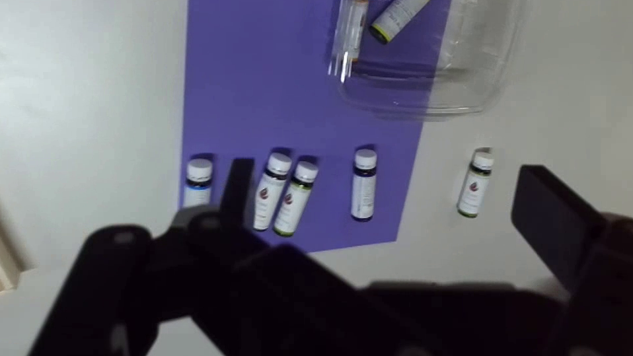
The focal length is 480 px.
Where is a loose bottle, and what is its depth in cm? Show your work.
Pixel: (474, 189)
Opposite edges: (465, 216), (487, 147)
Apparent span = sqrt((487 - 465)**2 + (216 - 147)**2) = 72 px
Real span ~ 9.0 cm
Depth = focal length * real span / apparent span = 480 * 9.0 / 72 = 60.0 cm
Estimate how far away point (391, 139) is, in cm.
53.3
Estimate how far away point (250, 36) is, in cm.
43.4
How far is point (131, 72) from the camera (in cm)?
41.0
